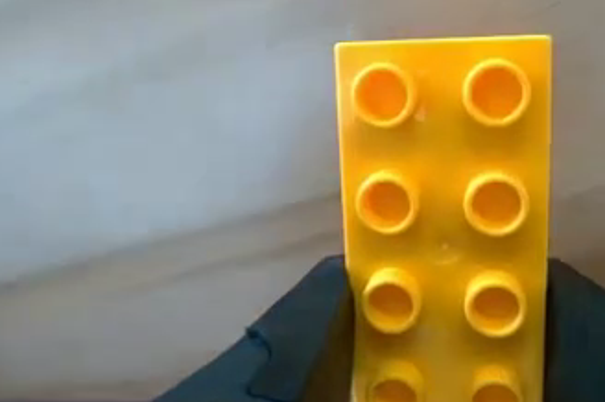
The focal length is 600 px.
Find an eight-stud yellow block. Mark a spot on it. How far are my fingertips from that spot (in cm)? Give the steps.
Where the fingertips would meet: pixel (443, 291), depth ~ 11.0 cm
Eight-stud yellow block: pixel (443, 98), depth ~ 8.5 cm
Forward = object depth - fingertip depth = 8.5 - 11.0 = -2.5 cm
Right of the fingertips ~ -0.2 cm
Down from the fingertips ~ -3.2 cm
Straight-line distance = sqrt(forward**2 + right**2 + down**2) = sqrt((-2.5)**2 + (-0.2)**2 + (-3.2)**2) = 4.1 cm
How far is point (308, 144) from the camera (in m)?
0.126
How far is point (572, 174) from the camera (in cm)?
11.6
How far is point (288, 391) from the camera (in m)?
0.061
